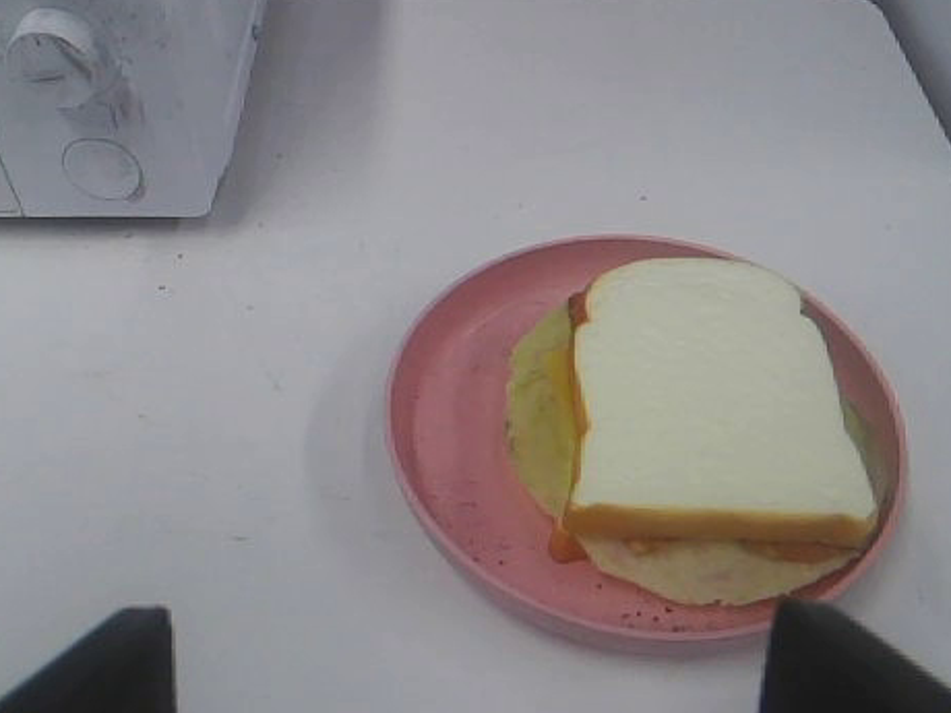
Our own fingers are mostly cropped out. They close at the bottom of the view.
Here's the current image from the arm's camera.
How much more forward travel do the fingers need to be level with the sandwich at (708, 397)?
around 26.5 centimetres
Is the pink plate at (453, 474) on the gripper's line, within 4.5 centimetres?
nope
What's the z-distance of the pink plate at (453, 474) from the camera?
around 42.9 centimetres
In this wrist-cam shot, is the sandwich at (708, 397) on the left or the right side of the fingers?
right
